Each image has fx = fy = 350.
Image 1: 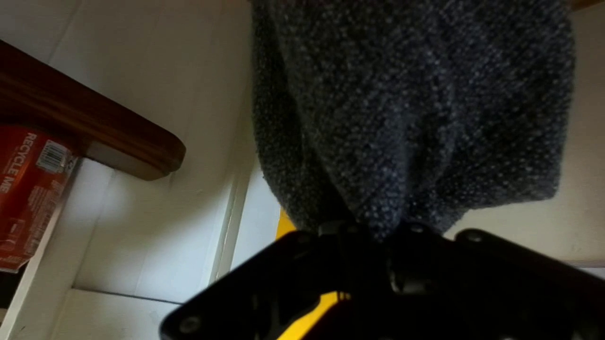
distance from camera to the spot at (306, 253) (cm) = 11.2
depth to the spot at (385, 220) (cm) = 13.2
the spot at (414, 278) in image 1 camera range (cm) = 11.3
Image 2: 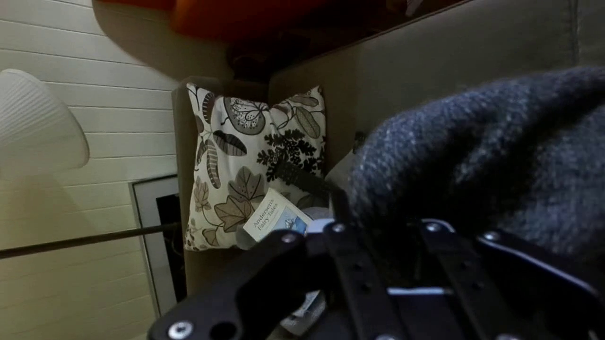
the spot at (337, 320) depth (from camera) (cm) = 8.6
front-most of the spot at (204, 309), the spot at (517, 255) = spot at (204, 309)
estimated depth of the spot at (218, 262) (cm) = 99.6
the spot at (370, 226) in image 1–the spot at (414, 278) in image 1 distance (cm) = 2.4
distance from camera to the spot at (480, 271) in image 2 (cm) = 9.5
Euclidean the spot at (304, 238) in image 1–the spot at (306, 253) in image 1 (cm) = 0.7
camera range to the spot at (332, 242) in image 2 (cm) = 11.7
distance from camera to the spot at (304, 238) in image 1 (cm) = 11.8
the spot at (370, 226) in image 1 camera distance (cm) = 12.8
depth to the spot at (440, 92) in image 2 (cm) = 68.9
